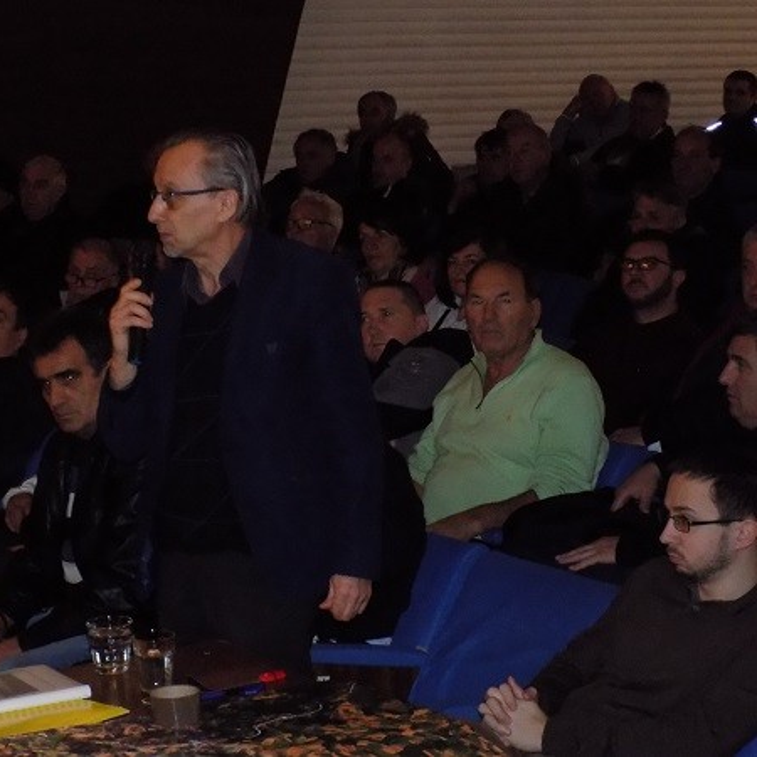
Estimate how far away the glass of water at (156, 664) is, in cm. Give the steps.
Opposite edges: (152, 628), (152, 690)
Actual size ≈ 10.4 cm
Apparent size = 690 − 628 = 62 px
Focal length ≈ 2270 px
Depth = focal length × actual size ÷ apparent size = 2270 × 10.4 ÷ 62 = 380.8 cm
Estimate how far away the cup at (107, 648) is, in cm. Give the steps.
Opposite edges: (109, 614), (109, 674)
Actual size ≈ 10.2 cm
Apparent size = 674 − 614 = 60 px
Depth = focal length × actual size ÷ apparent size = 2270 × 10.2 ÷ 60 = 385.9 cm
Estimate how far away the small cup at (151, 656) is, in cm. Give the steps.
Opposite edges: (151, 628), (151, 690)
Actual size ≈ 10.4 cm
Apparent size = 690 − 628 = 62 px
Depth = focal length × actual size ÷ apparent size = 2270 × 10.4 ÷ 62 = 380.8 cm
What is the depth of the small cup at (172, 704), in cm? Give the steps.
Opposite edges: (150, 704), (200, 704)
Actual size ≈ 8.0 cm
Apparent size = 200 − 150 = 50 px
Depth = focal length × actual size ÷ apparent size = 2270 × 8.0 ÷ 50 = 363.2 cm
